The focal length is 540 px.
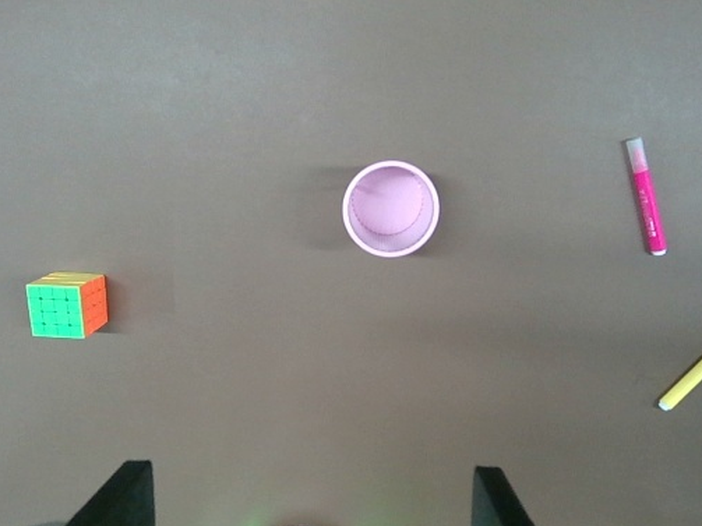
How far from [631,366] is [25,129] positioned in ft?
2.438

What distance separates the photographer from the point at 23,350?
65.3 centimetres

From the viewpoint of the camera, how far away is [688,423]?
2.115 feet

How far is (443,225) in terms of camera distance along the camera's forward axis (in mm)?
607

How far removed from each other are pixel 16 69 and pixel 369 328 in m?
0.479

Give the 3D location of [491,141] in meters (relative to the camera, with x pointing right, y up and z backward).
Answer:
(0.151, 0.129, -0.587)

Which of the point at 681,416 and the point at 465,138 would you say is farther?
the point at 681,416

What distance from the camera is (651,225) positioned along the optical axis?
1.949 ft

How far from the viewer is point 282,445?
669 millimetres

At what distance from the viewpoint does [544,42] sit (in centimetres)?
56.6

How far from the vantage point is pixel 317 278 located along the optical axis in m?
0.624

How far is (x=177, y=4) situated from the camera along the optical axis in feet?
1.868

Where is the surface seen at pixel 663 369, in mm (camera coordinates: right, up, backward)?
(371, -126, -633)

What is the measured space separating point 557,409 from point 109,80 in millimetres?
635

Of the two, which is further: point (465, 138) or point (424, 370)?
point (424, 370)

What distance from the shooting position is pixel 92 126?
1.958ft

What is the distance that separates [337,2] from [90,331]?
0.442 meters

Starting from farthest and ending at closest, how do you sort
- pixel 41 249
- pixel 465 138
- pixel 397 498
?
pixel 397 498 → pixel 41 249 → pixel 465 138

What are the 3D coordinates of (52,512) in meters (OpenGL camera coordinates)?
(-0.402, -0.336, -0.701)

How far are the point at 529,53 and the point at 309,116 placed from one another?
237 millimetres

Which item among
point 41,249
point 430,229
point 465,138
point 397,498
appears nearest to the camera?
point 430,229

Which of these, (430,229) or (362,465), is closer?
(430,229)

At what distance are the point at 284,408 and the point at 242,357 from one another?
0.082 m
